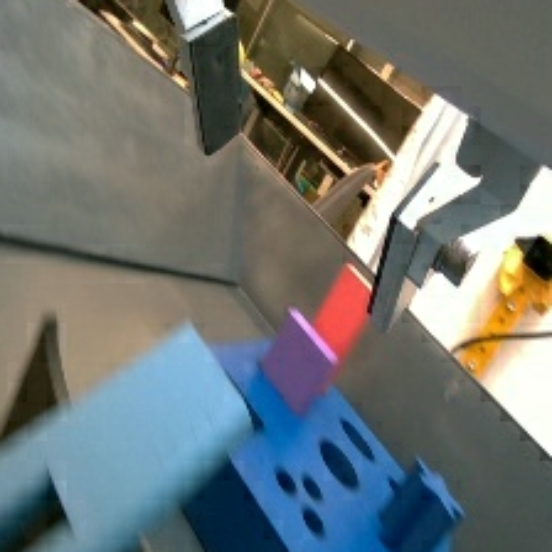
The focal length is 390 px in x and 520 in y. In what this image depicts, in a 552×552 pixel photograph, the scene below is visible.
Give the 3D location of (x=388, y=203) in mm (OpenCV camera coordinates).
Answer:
(176, -85, 603)

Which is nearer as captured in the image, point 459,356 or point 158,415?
point 158,415

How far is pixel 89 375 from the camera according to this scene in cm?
29.1

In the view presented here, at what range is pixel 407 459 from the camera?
0.497 m

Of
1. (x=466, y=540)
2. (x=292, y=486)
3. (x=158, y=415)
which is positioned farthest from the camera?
(x=466, y=540)

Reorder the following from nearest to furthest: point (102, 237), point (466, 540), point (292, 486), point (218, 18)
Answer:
point (218, 18), point (292, 486), point (102, 237), point (466, 540)

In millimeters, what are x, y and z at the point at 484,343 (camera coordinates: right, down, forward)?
(292, 71, 535)

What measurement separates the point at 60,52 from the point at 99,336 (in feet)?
0.755

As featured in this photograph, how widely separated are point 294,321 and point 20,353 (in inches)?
8.32

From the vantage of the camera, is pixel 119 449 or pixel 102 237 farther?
pixel 102 237

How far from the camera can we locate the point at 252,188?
656 mm

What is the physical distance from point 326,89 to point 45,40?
3952mm

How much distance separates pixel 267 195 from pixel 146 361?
48.5 cm

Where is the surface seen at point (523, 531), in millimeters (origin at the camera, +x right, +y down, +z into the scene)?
(290, 224, 443)

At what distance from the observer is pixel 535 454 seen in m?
0.455

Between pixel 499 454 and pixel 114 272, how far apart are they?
1.584 feet

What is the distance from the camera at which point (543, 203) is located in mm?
575

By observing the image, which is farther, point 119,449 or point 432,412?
point 432,412

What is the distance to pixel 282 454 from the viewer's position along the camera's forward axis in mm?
286

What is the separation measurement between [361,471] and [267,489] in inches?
5.26

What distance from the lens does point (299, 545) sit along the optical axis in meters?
0.231

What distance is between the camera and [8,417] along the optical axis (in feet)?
0.638

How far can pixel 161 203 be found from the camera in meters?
0.494
